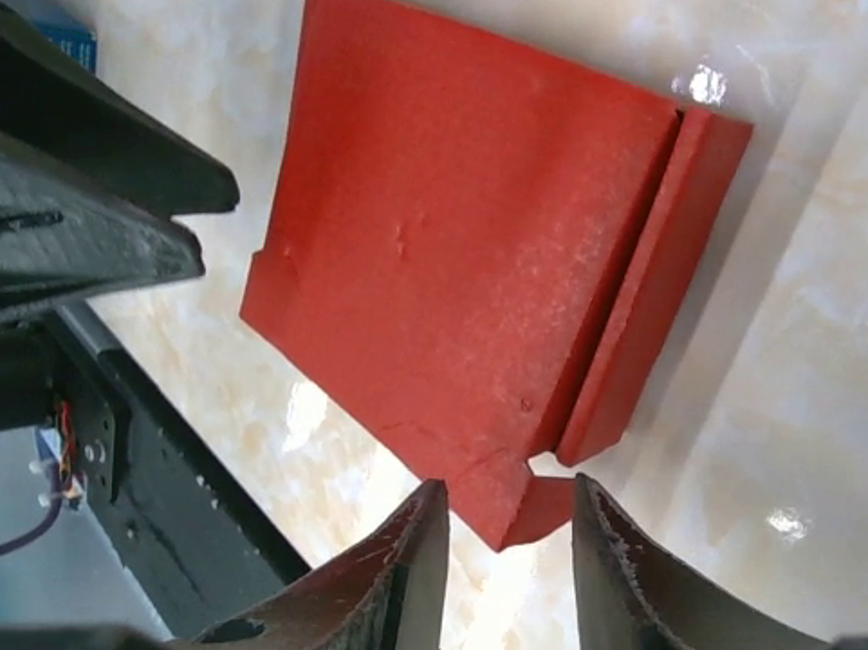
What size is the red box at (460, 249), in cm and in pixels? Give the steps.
Real span ≈ 10.2 cm
Edge pixels: (390, 446), (532, 49)
Span in the image = √((532 − 390)² + (446 − 49)²) = 422 px
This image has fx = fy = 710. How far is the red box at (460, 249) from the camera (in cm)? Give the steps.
Depth = focal length × real span ÷ span in the image = 710 × 10.2 ÷ 422 = 17.2 cm
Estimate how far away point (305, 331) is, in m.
0.207
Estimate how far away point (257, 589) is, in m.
0.329
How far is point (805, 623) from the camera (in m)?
0.158
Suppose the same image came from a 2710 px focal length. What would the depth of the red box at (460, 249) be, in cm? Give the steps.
Depth = focal length × real span ÷ span in the image = 2710 × 10.2 ÷ 422 = 65.5 cm
